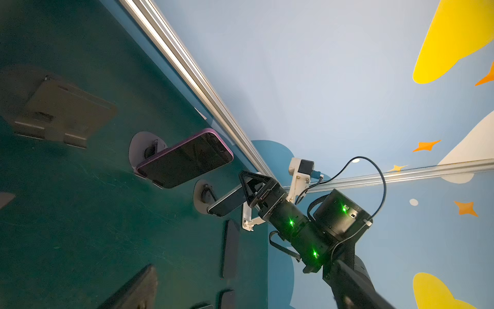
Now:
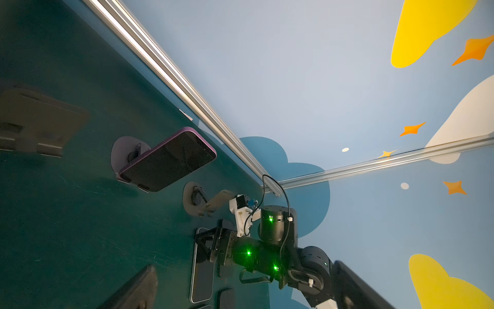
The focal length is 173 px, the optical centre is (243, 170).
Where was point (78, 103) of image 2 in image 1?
[103, 96]
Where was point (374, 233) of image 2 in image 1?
[379, 247]
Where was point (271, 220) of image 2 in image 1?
moved
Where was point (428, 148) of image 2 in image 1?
[440, 166]
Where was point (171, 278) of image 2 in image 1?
[177, 275]
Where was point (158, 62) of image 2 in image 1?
[181, 61]
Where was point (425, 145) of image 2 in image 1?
[438, 163]
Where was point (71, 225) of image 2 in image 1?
[89, 216]
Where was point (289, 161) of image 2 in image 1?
hidden
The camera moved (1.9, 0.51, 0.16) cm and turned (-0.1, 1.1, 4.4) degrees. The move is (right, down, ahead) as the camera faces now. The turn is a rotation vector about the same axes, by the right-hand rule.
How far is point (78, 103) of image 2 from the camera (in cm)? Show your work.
In image 1: (103, 96)
Lens distortion: small
Corrected for the turn = (103, 96) rotated by (0.1, -1.1, -4.4) degrees = (92, 106)
Shift in x = 92 - 78 = 14 px
Pixels from centre = 92 - 243 = -151 px
Depth = (focal length · move right - pixels from centre · move ahead) / shift = (173 · 1.9 - (-151) · 0.16) / 14 = (328.7 - (-24.16)) / 14 = 352.86 / 14 = 25.2 cm
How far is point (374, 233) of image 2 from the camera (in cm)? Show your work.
In image 1: (379, 247)
Lens distortion: small, but non-square pixels can throw off triangulation
Estimated depth ≈ 67.1 cm
